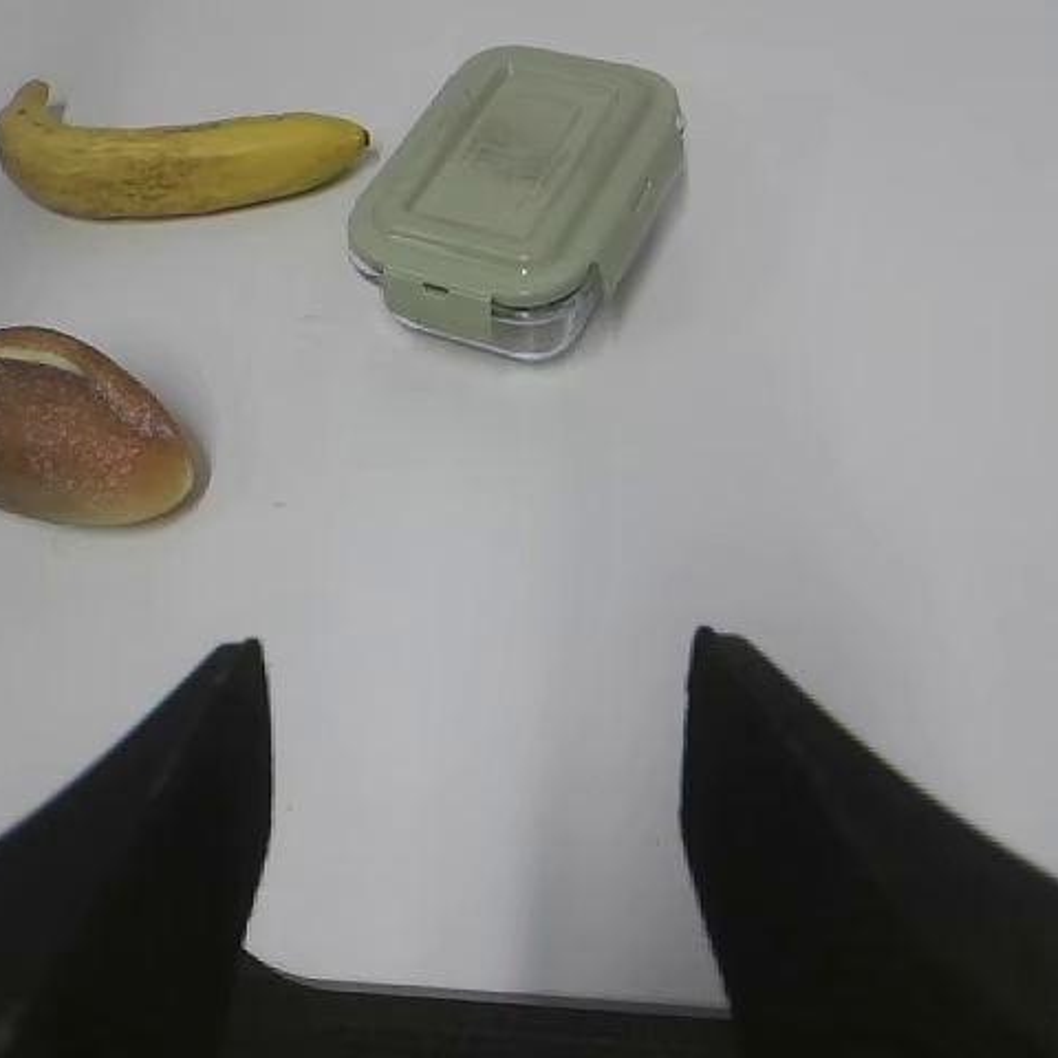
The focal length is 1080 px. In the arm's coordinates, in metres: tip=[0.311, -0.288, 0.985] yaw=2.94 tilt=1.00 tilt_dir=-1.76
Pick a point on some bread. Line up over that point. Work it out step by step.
Bread: pixel (27, 419)
Going straight down, the gripper lands at: (474, 1008)
Error right in the picture ≈ -0.154 m
Error up in the picture ≈ 0.182 m
Picture right, in the arm's axes = (cos(yaw), sin(yaw)) = (cos(2.94), sin(2.94)) = (-0.980, 0.200)
Picture up, in the arm's axes = (-sin(yaw), cos(yaw)) = (-0.200, -0.980)
Move = error right × picture right + error up × picture up = -0.154 × (-0.980, 0.200) + 0.182 × (-0.200, -0.980) = (0.115, -0.209) m
Goal = tip + move = (0.311, -0.288) + (0.115, -0.209) = (0.426, -0.497) m
Length of the move = √(0.115² + (-0.209)²) = 0.239 m
Lined up before moving (within 0.02 m)? 0.239 ≥ 0.02, so no
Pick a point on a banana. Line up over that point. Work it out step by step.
Banana: pixel (168, 170)
Going straight down, the gripper lands at: (474, 1008)
Error right in the picture ≈ -0.136 m
Error up in the picture ≈ 0.346 m
Picture right, in the arm's axes = (cos(yaw), sin(yaw)) = (cos(2.94), sin(2.94)) = (-0.980, 0.200)
Picture up, in the arm's axes = (-sin(yaw), cos(yaw)) = (-0.200, -0.980)
Move = error right × picture right + error up × picture up = -0.136 × (-0.980, 0.200) + 0.346 × (-0.200, -0.980) = (0.064, -0.366) m
Goal = tip + move = (0.311, -0.288) + (0.064, -0.366) = (0.375, -0.654) m
Length of the move = √(0.064² + (-0.366)²) = 0.372 m
Lined up before moving (within 0.02 m)? 0.372 ≥ 0.02, so no
